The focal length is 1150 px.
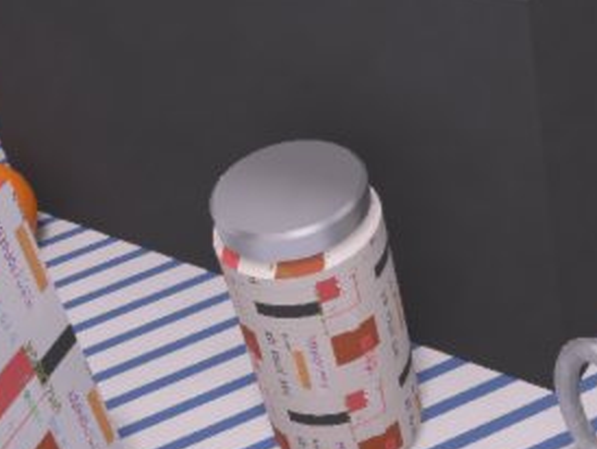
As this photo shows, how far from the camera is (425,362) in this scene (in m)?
0.603

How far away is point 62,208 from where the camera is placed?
76.0 cm

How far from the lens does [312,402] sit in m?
0.520

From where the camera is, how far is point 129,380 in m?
0.638

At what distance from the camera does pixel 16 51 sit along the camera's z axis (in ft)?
2.213

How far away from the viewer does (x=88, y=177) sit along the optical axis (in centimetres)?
71.5
